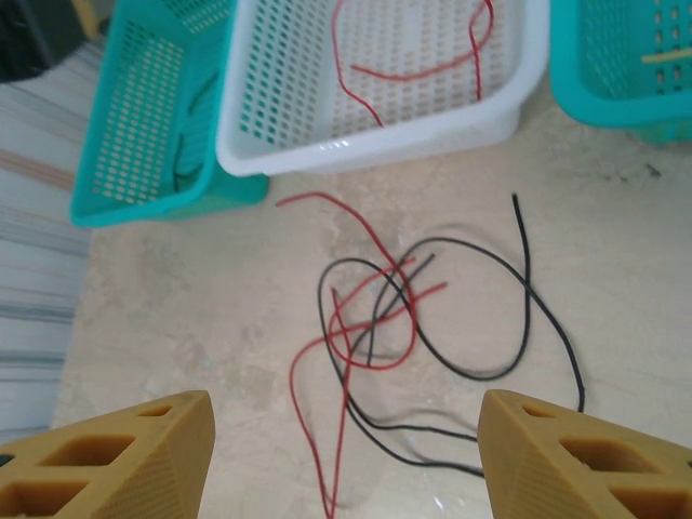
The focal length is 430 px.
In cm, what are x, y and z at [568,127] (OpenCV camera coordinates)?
(16.5, -9.6, 31.1)

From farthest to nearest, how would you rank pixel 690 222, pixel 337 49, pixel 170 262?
pixel 170 262 > pixel 337 49 > pixel 690 222

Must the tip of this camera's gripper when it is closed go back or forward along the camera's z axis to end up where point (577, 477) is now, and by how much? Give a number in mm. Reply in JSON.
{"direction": "back", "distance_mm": 34}

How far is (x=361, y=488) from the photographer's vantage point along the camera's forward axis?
13.31 inches

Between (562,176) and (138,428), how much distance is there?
0.32 metres

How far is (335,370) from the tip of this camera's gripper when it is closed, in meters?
0.29

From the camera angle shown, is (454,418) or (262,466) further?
(262,466)

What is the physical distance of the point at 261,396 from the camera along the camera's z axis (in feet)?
1.37

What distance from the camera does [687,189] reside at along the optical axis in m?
0.26

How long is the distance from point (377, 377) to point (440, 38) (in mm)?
306

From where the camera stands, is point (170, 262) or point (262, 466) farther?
point (170, 262)

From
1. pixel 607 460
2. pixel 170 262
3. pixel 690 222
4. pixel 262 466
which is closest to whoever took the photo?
pixel 607 460

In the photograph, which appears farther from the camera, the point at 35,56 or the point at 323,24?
the point at 323,24

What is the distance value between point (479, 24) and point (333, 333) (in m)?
0.30

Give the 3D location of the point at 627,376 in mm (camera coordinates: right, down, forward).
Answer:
(174, 74, 259)

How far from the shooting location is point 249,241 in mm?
477

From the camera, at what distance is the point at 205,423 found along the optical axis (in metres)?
0.09

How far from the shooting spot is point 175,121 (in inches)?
23.84

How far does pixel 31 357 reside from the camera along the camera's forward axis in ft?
2.20

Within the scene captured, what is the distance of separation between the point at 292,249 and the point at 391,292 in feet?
0.41

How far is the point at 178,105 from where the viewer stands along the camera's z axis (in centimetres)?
61.2

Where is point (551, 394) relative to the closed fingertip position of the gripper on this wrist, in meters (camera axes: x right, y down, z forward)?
(0.137, 0.057, 0.185)

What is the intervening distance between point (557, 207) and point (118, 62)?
565mm

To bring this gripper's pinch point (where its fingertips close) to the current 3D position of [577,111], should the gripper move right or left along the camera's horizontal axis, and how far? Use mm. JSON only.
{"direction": "right", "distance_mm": 115}

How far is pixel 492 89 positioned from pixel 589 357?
21.7 centimetres

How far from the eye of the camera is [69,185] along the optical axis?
728 mm

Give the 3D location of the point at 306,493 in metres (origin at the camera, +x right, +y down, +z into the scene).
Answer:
(-0.032, 0.204, 0.365)
